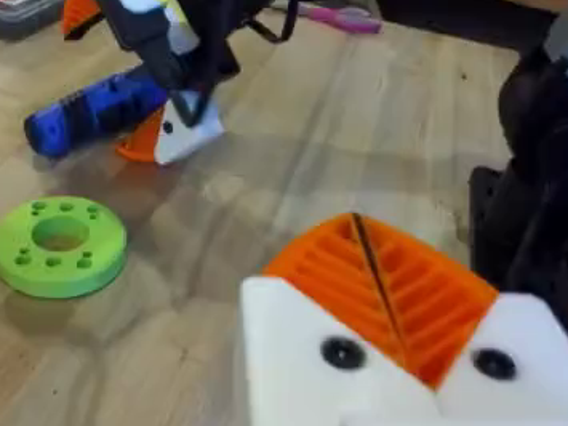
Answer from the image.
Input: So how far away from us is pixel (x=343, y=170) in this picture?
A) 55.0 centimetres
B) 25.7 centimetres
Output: A
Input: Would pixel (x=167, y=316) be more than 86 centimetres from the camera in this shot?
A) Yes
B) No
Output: B
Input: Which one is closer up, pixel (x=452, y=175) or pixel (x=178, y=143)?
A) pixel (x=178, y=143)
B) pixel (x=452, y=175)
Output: A
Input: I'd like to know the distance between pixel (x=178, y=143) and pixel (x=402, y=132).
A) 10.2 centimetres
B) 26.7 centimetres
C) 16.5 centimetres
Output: B
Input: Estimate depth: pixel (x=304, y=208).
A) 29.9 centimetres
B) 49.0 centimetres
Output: B
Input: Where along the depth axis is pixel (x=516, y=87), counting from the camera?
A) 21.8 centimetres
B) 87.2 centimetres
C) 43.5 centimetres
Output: C
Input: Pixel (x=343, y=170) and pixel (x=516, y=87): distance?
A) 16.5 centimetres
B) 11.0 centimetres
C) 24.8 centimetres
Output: A
